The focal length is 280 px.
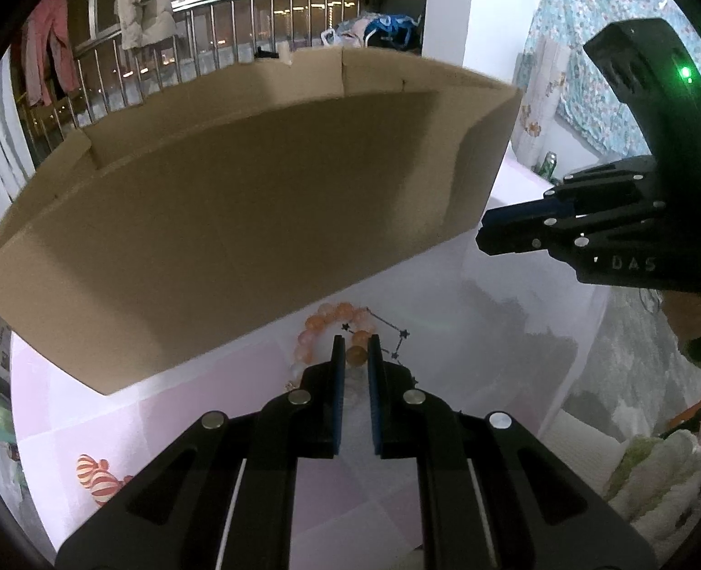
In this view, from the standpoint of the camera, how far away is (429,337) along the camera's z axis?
14.0 cm

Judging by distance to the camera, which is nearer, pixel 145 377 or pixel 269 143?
pixel 269 143

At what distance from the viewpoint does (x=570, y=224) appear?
0.308 feet

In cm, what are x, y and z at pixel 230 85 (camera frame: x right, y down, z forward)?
(-11.7, -19.0, 20.2)

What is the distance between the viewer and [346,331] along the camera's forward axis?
13.6 cm

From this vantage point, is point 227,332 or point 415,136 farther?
point 227,332

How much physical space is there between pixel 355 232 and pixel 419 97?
6.8 centimetres

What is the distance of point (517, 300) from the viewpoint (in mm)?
154

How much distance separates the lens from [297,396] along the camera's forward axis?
0.254 feet

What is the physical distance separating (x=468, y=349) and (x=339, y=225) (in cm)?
9.0

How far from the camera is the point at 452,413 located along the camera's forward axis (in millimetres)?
69

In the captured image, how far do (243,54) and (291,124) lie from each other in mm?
2290

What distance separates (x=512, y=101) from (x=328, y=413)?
0.572 feet

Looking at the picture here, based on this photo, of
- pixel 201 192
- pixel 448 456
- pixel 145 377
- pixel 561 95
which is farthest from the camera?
pixel 561 95

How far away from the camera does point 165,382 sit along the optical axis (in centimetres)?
12.0

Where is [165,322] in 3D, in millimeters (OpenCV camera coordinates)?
(-82, 17, 104)

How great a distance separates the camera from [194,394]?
0.12 m

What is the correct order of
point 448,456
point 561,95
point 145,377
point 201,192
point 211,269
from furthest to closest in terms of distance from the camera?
point 561,95, point 145,377, point 211,269, point 201,192, point 448,456

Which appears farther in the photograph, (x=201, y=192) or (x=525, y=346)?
(x=525, y=346)

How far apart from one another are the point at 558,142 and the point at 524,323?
1.59 meters

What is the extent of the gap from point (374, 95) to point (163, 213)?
7.9 cm

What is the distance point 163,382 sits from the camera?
119 millimetres

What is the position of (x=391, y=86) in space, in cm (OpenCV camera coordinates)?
(3.5, -17.4, 20.0)
